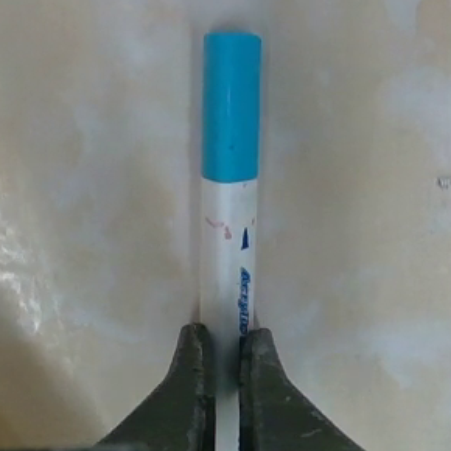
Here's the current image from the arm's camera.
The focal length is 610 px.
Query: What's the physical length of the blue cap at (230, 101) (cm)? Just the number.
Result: 3.0
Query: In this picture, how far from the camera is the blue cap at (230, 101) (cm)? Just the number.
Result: 12.5
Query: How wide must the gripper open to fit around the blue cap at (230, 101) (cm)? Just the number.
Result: 1.1
